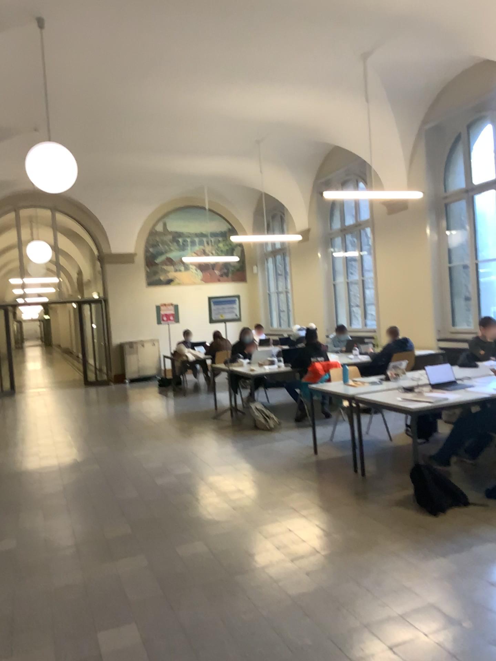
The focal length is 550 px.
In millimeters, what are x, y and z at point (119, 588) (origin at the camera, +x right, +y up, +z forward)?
(-728, -1510, 3111)

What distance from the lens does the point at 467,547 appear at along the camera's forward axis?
3.31m

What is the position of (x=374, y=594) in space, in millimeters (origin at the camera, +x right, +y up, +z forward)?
(671, -1423, 2877)

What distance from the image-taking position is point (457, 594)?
2812 mm

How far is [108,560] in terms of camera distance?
348cm

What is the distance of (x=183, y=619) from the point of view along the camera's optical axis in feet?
9.06

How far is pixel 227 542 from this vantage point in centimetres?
361

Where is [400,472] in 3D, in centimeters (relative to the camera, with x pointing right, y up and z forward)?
(134, -130, 478)

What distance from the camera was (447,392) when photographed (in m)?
4.52

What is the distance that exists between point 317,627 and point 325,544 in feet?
2.86

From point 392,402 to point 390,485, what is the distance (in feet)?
2.25

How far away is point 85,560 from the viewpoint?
350 cm

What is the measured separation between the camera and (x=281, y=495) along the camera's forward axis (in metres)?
4.37

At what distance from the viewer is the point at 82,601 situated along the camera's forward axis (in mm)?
3000
